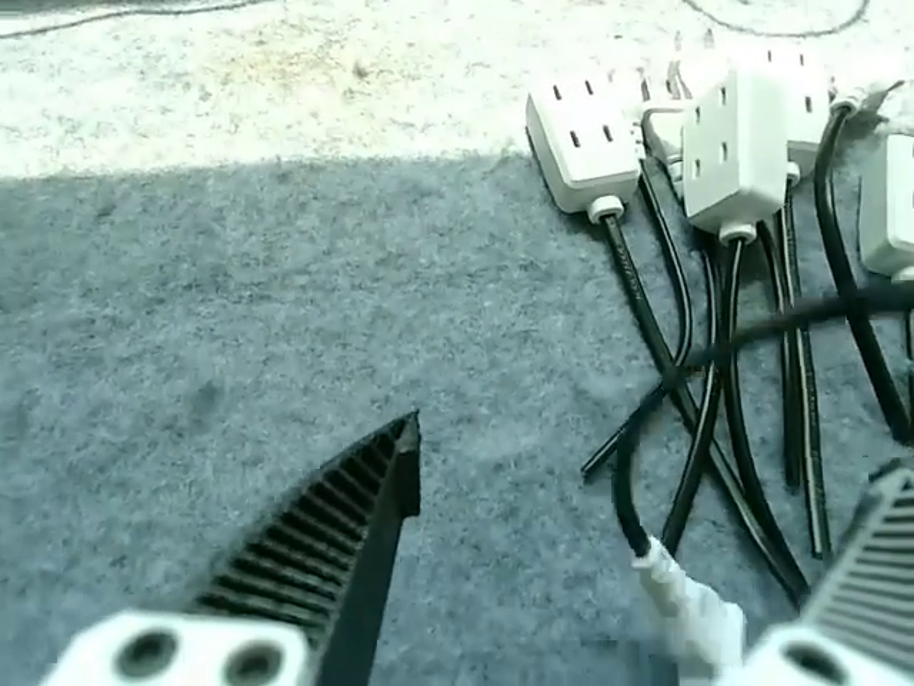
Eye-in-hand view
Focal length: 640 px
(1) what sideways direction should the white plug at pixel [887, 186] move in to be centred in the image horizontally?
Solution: left
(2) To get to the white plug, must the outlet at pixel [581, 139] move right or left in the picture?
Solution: right
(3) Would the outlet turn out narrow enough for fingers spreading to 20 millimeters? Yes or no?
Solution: No.
